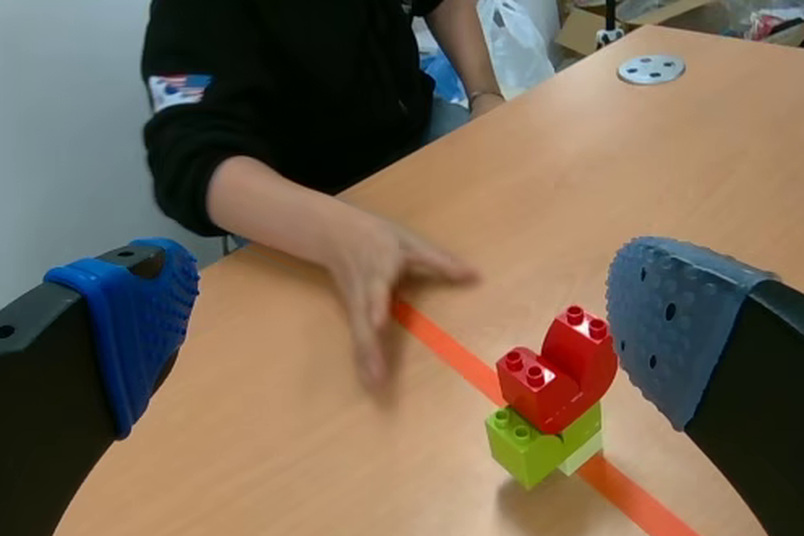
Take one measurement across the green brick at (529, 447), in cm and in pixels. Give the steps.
Physical size: about 5.7 cm
Edge pixels: (491, 449), (585, 445)
Size in pixels = sqrt((585 - 491)^2 + (449 - 445)^2) = 94 px
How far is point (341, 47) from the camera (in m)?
0.823
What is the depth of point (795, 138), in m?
0.599
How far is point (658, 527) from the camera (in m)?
0.349
